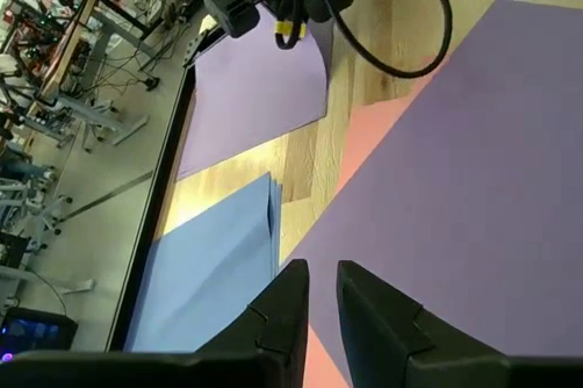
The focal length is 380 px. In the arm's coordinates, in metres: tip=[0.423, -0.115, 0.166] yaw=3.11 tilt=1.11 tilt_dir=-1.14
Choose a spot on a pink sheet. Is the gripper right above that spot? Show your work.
Pink sheet: at (375, 129)
Going straight down, the gripper lands at: (502, 367)
Gap right in the image ≈ -0.044 m
Gap up in the image ≈ 0.215 m
Image right, in the arm's axes = (cos(yaw), sin(yaw)) = (cos(3.11), sin(3.11)) = (-1.000, 0.032)
Image up, in the arm's axes = (-sin(yaw), cos(yaw)) = (-0.032, -1.000)
Move = gap right · image right + gap up · image up = -0.044 · (-1.000, 0.032) + 0.215 · (-0.032, -1.000) = (0.037, -0.216) m
Target = tip + move = (0.423, -0.115) + (0.037, -0.216) = (0.460, -0.331) m
Distance to move = √(0.037² + (-0.216)²) = 0.219 m
Lined up (within 0.02 m)? 0.219 ≥ 0.02, so no
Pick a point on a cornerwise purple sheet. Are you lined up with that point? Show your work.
Cornerwise purple sheet: at (515, 187)
Going straight down, the gripper lands at: (502, 367)
Gap right in the image ≈ 0.042 m
Gap up in the image ≈ 0.106 m
Image right, in the arm's axes = (cos(yaw), sin(yaw)) = (cos(3.11), sin(3.11)) = (-1.000, 0.032)
Image up, in the arm's axes = (-sin(yaw), cos(yaw)) = (-0.032, -1.000)
Move = gap right · image right + gap up · image up = 0.042 · (-1.000, 0.032) + 0.106 · (-0.032, -1.000) = (-0.045, -0.105) m
Target = tip + move = (0.423, -0.115) + (-0.045, -0.105) = (0.378, -0.220) m
Distance to move = √((-0.045)² + (-0.105)²) = 0.114 m
Lined up (within 0.02 m)? 0.114 ≥ 0.02, so no
